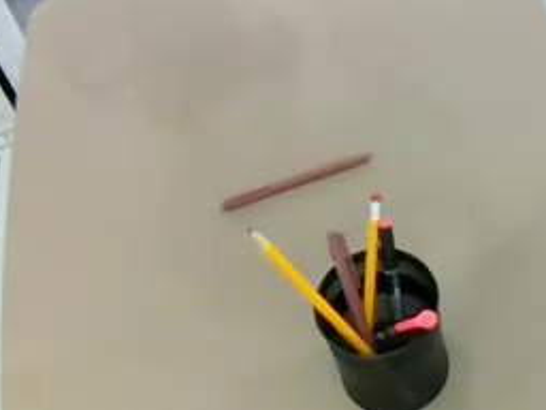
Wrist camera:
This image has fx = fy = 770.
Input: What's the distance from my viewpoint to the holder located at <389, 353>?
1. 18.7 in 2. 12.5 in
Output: 1. 18.7 in
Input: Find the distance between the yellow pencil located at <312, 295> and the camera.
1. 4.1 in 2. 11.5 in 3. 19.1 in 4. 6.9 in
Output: 3. 19.1 in
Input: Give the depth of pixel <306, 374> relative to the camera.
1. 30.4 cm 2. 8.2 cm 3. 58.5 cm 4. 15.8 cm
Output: 3. 58.5 cm
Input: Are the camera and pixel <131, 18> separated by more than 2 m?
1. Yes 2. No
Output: 2. No
